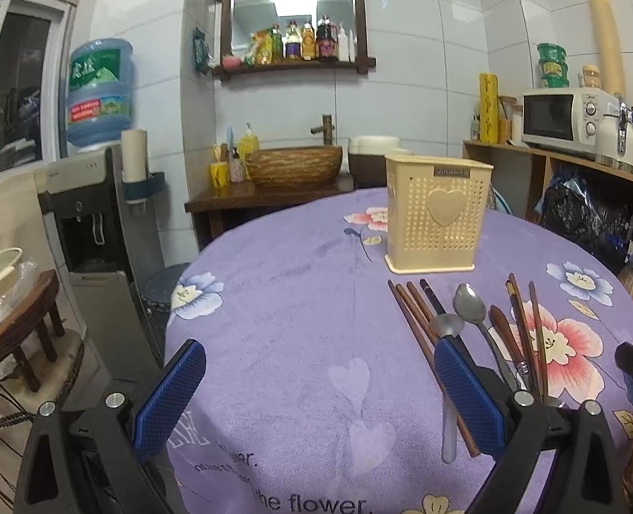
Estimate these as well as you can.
What depth would a depth sensor at the camera report for the purple flowered tablecloth at (300, 318)?
[a] 302.2 centimetres
[b] 64.3 centimetres
[c] 139.4 centimetres
[d] 29.7 centimetres
d
Let me know the depth of the cream perforated utensil holder at (438, 212).
[a] 140.8 centimetres
[b] 33.8 centimetres
[c] 16.6 centimetres
[d] 69.0 centimetres
b
Compared with the metal spoon at (470, 306), is the basin at (294, 164) farther from the camera?
[a] No
[b] Yes
b
